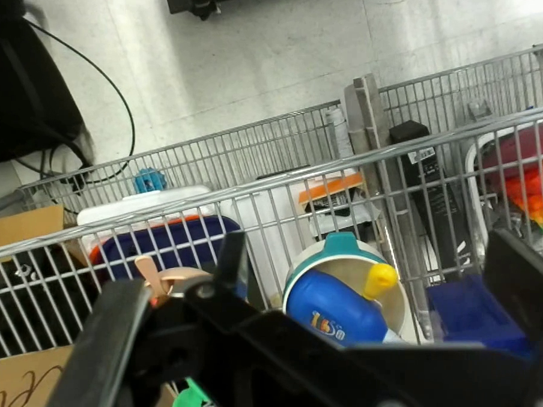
Query: In the actual world, the point at [49, 157] is how far from the point at [166, 316]? Answer in mm.
Result: 1238 mm
Query: Need to know the nearer one: the point at [15, 65] or the point at [59, 189].
Result: The point at [15, 65]
Query: What's the range from the camera to the point at [166, 316]? Answer in mm.
Result: 114 mm
Query: camera to the point at [3, 148] distance pls
Answer in mm.
Result: 945 mm
Query: Would you say the point at [49, 157] lies more than 600 mm from where the camera is?
Result: Yes
Query: Compute the norm of the vector from the point at [238, 217] to the point at [448, 52]. Answer in mm.
Result: 683 mm
